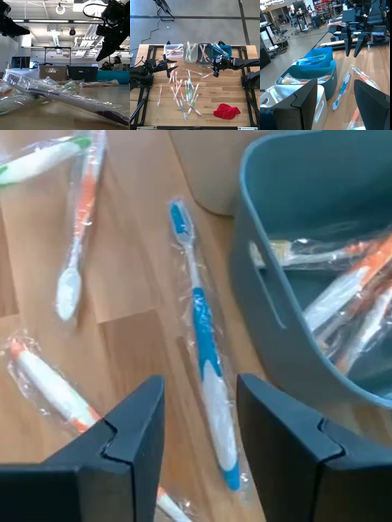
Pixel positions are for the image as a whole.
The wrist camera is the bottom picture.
Operator: Please report the left/right offset of the grey bin @ (296, 342) from the gripper. Measure in centimeters.
Robot: Right by 4 cm
Operator: The orange toothbrush @ (53, 386), left or right of the fingertips, and how much? Measure in centimeters.
Robot: Left by 8 cm
Operator: would 4 cm of forward travel leave the gripper short of the orange toothbrush @ (53, 386)
Reply YES or NO.
Robot: YES
Operator: If the end effector travels 2 cm straight along where it's pointed, does it stop short of the grey bin @ (296, 342)? Reply YES or NO.
Robot: YES
